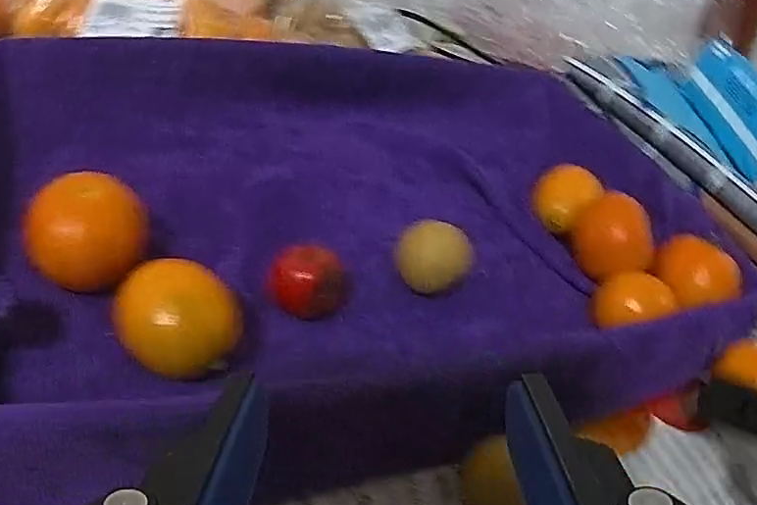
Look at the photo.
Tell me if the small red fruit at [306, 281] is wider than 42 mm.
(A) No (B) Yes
A
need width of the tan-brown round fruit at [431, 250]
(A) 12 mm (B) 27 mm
B
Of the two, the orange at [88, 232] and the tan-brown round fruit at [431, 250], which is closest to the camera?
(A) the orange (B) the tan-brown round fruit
A
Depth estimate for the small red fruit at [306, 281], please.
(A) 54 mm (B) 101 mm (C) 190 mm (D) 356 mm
C
